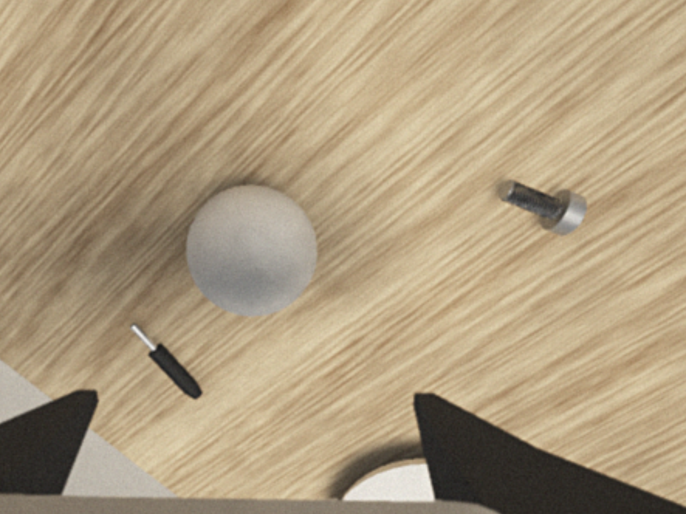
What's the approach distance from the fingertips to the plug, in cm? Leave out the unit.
13.3

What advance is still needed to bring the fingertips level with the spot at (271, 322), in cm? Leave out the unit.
14.1

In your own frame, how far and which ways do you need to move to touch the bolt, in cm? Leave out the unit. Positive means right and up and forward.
[12.1, 1.1, 12.7]

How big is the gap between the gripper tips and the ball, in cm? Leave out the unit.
8.7

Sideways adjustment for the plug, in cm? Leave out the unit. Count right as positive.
-5.7

